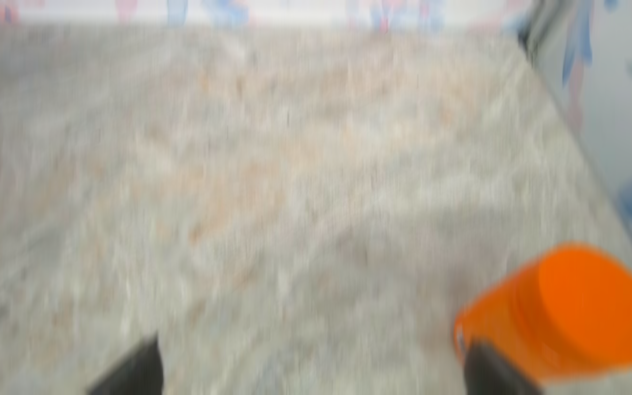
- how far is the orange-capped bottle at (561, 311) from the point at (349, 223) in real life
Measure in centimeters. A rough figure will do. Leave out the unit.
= 16
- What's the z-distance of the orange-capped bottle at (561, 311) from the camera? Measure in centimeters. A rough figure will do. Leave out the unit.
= 15
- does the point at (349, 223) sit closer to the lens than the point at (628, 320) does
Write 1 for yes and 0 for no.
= 0
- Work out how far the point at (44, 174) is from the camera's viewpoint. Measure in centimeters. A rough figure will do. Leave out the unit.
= 31
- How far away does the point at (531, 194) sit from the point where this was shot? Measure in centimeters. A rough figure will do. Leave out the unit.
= 31
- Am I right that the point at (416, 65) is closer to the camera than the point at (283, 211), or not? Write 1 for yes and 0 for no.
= 0
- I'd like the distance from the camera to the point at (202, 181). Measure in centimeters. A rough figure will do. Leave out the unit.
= 31
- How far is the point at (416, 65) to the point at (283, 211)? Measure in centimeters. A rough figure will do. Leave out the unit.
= 25
